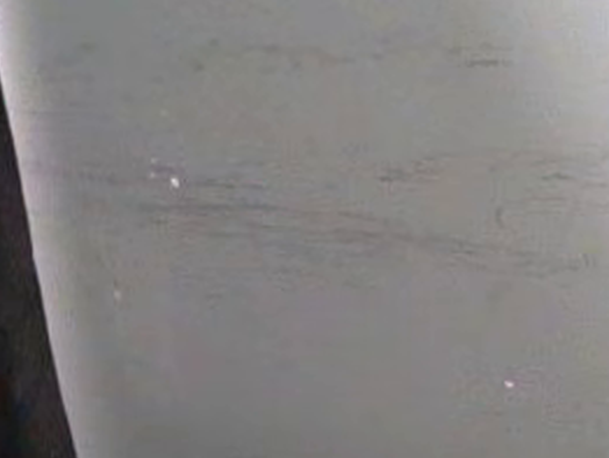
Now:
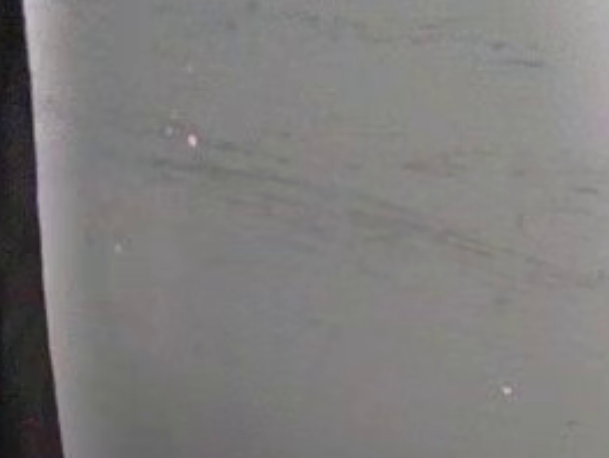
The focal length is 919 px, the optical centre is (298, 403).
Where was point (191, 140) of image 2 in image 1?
[174, 182]
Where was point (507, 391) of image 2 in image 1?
[510, 385]
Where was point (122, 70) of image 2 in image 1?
[100, 124]
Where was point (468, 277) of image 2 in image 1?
[456, 278]
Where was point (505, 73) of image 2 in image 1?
[464, 75]
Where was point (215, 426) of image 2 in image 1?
[231, 457]
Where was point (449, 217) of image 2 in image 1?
[430, 221]
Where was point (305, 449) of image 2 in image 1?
out of view
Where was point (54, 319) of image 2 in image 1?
[65, 372]
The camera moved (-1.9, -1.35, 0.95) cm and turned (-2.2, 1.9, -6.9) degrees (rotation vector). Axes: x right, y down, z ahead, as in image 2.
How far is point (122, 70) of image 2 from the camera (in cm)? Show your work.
Same point in image 1: (100, 124)
Lens distortion: small
Without the rotation = (100, 124) rotated by (2.2, -1.9, 6.9) degrees = (103, 59)
Parallax in x = 103 - 122 = -19 px
Pixels from centre = 103 - 298 = -195 px
Depth = (focal length · move right - pixels from centre · move ahead) / parallax = (919 · (-1.9) - (-195) · 0.95) / (-19) = (-1746.1 - (-185.25)) / (-19) = -1560.85 / (-19) = 82.1 cm
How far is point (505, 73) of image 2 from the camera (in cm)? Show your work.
Same point in image 1: (464, 75)
Lens distortion: small
Without the rotation = (464, 75) rotated by (2.2, -1.9, 6.9) degrees = (475, 58)
Parallax in x = 475 - 505 = -30 px
Pixels from centre = 475 - 298 = 177 px
Depth = (focal length · move right - pixels from centre · move ahead) / parallax = (919 · (-1.9) - 177 · 0.95) / (-30) = (-1746.1 - 168.15) / (-30) = -1914.25 / (-30) = 63.8 cm
